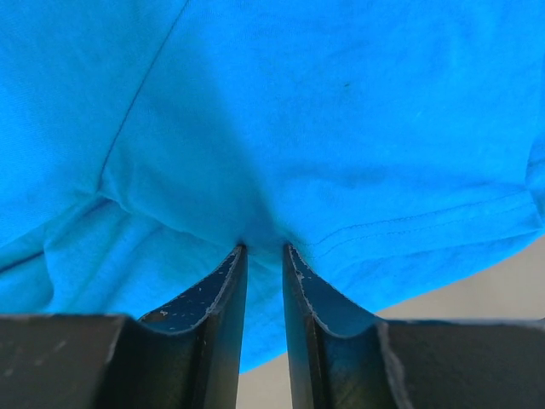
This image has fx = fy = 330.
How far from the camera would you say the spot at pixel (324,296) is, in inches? about 3.6 in
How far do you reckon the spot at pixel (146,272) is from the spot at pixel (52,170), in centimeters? about 5.6 cm
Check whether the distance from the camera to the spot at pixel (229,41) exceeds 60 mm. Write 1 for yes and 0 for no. 1
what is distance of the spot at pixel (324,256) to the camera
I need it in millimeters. about 160 mm
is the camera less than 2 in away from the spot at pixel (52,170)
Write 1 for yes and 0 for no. 0
